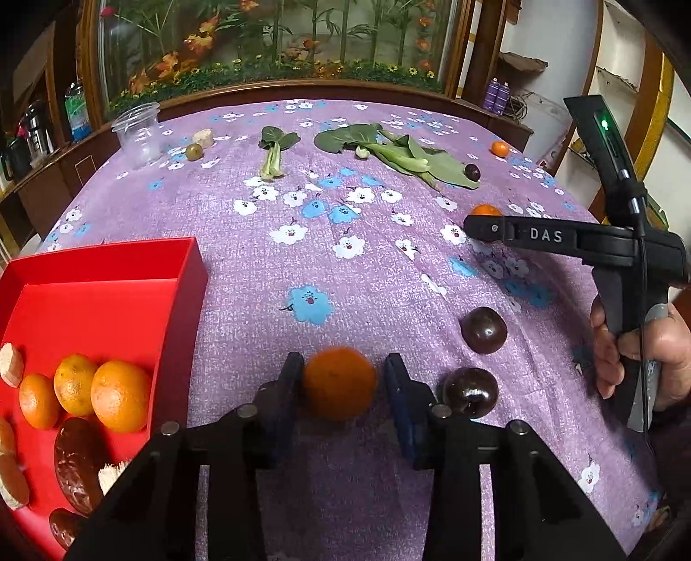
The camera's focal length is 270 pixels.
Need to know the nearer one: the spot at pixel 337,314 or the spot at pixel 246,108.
spot at pixel 337,314
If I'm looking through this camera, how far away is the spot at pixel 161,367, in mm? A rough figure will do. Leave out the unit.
86
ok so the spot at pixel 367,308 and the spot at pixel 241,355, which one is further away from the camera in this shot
spot at pixel 367,308
